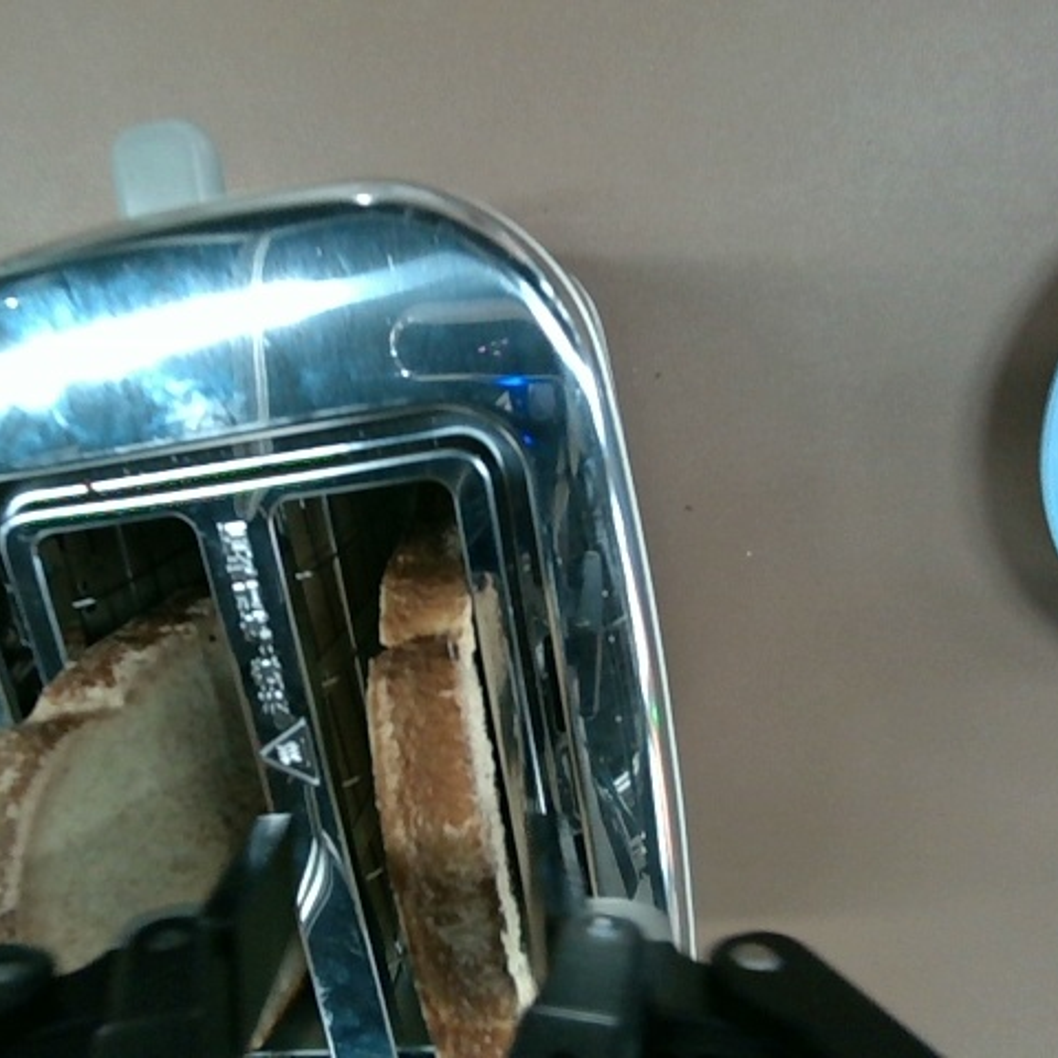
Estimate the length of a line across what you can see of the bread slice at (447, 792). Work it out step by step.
Real span: about 2.1 cm
Edges: (377, 804), (496, 785)
Span in pixels = sqrt((496 - 377)^2 + (804 - 785)^2) = 121 px
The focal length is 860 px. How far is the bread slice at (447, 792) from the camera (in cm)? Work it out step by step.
Distance from the camera = focal length * real span / span in pixels = 860 * 2.1 / 121 = 14.9 cm
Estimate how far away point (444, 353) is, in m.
0.151
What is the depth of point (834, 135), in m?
0.293
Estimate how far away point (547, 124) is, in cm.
30.6
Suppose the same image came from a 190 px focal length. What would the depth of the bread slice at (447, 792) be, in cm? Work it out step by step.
Distance from the camera = focal length * real span / span in pixels = 190 * 2.1 / 121 = 3.3 cm
